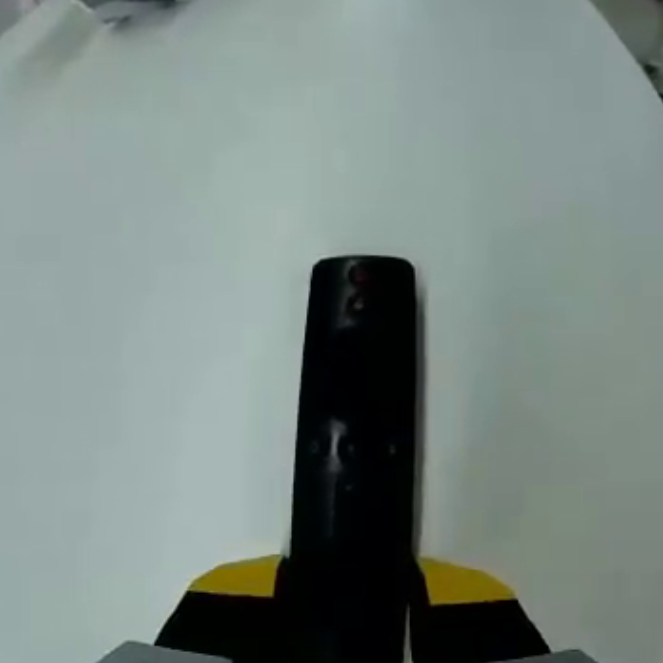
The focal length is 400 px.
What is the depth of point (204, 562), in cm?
12.7
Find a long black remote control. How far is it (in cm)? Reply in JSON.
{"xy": [349, 564], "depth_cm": 10.6}
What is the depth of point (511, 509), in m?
0.130
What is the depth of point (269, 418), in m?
0.142
